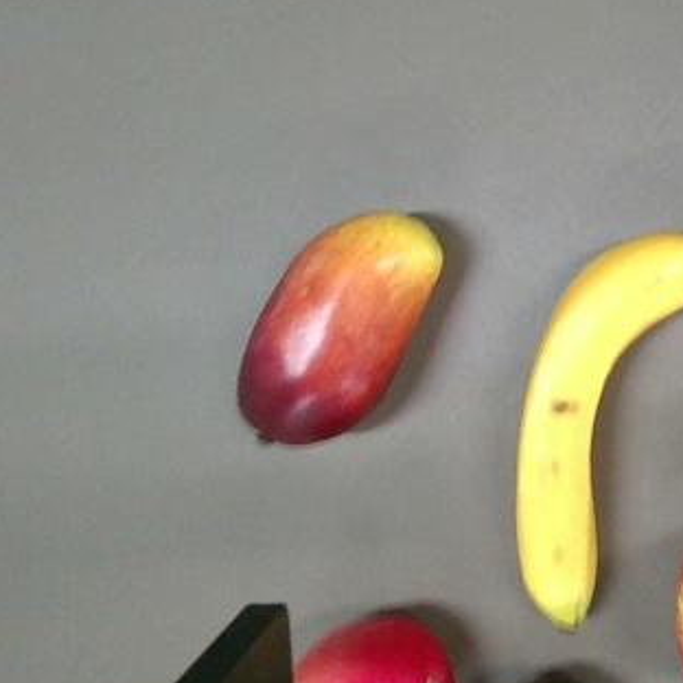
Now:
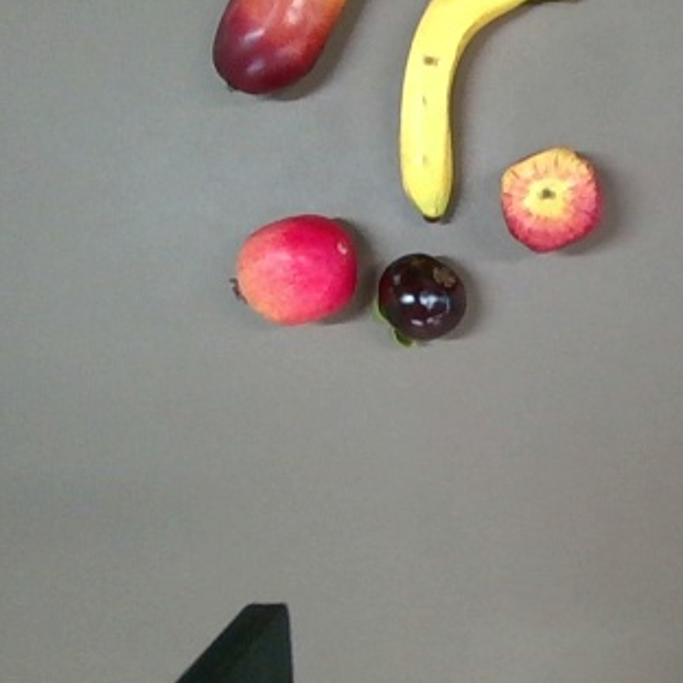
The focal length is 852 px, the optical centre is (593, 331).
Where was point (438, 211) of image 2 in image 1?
[579, 618]
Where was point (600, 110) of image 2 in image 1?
out of view
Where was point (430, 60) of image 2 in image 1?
[562, 406]
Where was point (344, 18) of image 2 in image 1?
[427, 322]
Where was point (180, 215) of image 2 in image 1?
[210, 588]
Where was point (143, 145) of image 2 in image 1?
[159, 491]
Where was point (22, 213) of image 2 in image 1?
[9, 578]
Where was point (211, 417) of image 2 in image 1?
out of view
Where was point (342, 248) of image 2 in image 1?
out of view
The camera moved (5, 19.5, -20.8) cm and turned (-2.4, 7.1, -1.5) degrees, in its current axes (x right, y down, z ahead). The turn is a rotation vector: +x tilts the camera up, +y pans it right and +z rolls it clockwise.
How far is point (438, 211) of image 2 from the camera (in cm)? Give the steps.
Match in image 1: (579, 618)
Lens distortion: small
With the camera's turn undone = (579, 618) rotated by (2.4, -7.1, 1.5) degrees = (466, 580)
Disparity in y = 580 - 211 = 369 px
Pixels from centre = 580 - 331 = 249 px
Depth = (focal length × move down - pixels from centre × move ahead) / disparity = (852 × 19.5 - 249 × (-20.8)) / 369 = (16614 - (-5179.2)) / 369 = 21793.2 / 369 = 59.1 cm
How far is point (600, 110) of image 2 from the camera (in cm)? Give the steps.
Match in image 1: out of view, so can't triangulate
Depth by eye ≈ 60.0 cm
